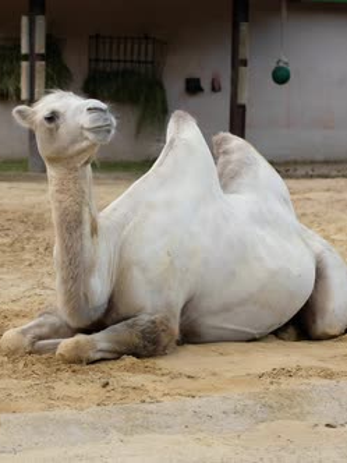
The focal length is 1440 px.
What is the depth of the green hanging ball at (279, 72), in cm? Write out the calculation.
Endpoints: (281, 58), (281, 85)
Real size ≈ 35.0 cm
Apparent size = 85 − 58 = 27 px
Distance from the camera = focal length × real size ÷ apparent size = 1440 × 35.0 ÷ 27 = 1866.7 cm
